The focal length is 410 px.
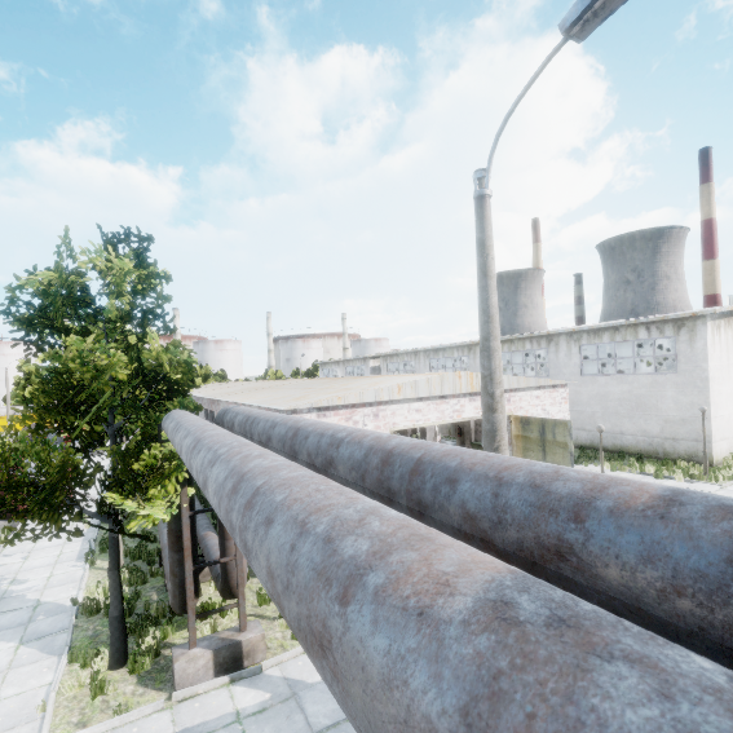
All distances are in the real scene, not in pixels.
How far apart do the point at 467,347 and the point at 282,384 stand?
1907 cm

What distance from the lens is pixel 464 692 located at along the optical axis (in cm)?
75

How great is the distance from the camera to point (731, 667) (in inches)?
47.4

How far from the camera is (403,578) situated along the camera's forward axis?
3.45ft

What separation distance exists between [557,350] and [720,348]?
8756 mm

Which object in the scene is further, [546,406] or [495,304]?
[546,406]

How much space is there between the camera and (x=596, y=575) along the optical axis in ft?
4.99

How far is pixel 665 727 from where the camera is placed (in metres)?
0.57

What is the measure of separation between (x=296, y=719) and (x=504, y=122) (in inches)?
403

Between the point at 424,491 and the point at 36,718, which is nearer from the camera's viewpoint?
the point at 424,491

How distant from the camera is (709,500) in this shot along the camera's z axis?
1.43m

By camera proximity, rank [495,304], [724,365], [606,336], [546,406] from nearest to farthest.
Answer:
[495,304] → [546,406] → [724,365] → [606,336]

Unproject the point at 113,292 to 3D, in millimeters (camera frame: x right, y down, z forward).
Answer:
(-4833, -1380, 7836)

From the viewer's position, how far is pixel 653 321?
23.9m

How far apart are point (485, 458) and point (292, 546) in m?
1.23

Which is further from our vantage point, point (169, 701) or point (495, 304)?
point (169, 701)

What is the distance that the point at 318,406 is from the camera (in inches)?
472

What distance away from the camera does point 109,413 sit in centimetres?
887

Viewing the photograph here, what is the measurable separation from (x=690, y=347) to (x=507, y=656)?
27572mm

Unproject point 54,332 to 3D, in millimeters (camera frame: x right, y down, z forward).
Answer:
(-6309, -656, 8277)

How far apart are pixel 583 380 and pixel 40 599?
1151 inches

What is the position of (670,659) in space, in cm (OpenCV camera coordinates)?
(50, 49, 68)

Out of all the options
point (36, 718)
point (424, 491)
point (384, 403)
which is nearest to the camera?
point (424, 491)
